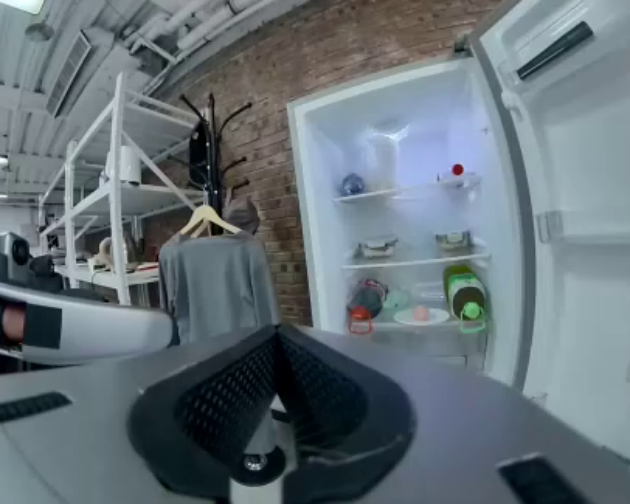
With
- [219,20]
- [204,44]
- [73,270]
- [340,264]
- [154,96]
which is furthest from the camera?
[154,96]

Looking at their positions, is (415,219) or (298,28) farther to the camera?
(298,28)

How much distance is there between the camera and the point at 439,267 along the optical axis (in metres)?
0.851

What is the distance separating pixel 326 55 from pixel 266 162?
699mm

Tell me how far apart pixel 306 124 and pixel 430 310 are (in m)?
0.623

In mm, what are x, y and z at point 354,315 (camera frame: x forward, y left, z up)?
(644, -108, -173)

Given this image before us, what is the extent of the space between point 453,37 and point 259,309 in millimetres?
1463

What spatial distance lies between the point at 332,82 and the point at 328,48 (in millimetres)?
234

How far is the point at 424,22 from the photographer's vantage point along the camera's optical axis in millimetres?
808

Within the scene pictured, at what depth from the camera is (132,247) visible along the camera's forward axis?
1.033 metres

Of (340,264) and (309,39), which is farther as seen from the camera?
(309,39)

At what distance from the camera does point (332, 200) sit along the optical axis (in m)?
0.683

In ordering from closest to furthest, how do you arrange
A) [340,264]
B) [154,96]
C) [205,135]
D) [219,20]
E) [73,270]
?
[340,264]
[205,135]
[219,20]
[73,270]
[154,96]

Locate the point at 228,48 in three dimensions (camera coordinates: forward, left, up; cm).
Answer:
(125.0, 59.1, 148.2)

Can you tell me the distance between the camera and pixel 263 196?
1262 millimetres

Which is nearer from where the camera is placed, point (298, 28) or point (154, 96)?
point (298, 28)

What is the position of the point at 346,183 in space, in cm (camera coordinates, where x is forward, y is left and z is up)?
(69.3, -10.0, 20.4)

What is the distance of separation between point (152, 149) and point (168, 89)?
76.3 centimetres

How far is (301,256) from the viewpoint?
1208 millimetres

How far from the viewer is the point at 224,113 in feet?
4.315

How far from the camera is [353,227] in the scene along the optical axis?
0.865m

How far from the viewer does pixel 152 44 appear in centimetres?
100.5

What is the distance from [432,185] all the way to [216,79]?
159.1cm
